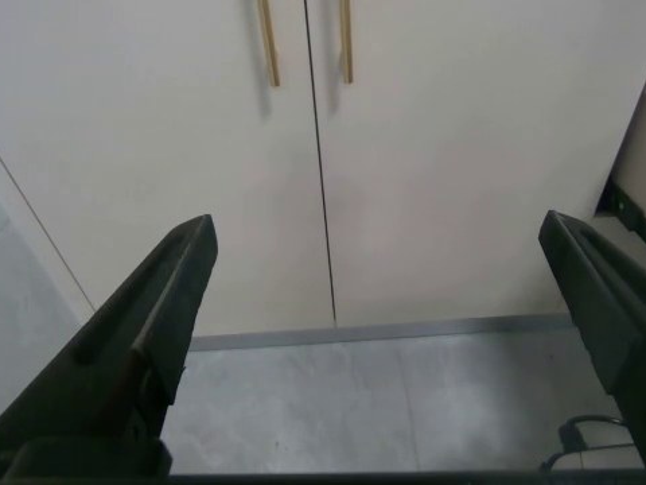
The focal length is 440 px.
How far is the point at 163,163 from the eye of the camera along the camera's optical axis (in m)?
0.581

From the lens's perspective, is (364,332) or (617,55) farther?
(364,332)

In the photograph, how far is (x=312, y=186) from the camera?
60.7cm

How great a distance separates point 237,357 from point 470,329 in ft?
1.615

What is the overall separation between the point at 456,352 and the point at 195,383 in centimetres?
53.1

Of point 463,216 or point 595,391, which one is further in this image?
point 595,391

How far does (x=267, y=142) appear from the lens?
1.844 ft

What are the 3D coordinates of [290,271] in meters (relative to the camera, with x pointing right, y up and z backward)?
(-0.053, -0.047, -0.712)

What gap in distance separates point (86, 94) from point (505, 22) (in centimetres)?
48.1

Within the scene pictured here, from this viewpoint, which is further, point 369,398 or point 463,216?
point 369,398

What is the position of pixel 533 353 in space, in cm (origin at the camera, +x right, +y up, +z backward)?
(42.3, -22.4, -85.0)

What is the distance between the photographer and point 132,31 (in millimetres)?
475

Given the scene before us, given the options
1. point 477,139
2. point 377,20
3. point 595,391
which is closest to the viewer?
point 377,20

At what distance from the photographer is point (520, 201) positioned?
2.044ft

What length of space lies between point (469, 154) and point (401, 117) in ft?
0.355

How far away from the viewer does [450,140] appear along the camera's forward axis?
22.08 inches

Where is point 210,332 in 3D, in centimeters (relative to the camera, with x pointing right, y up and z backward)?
(-20.4, -16.3, -80.5)

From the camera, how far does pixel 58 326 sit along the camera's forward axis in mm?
716

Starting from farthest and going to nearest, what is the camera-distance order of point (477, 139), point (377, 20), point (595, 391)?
point (595, 391), point (477, 139), point (377, 20)

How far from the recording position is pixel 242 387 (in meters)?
0.865

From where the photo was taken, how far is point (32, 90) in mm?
516

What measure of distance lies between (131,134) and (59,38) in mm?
119

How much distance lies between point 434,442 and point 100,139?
0.692m
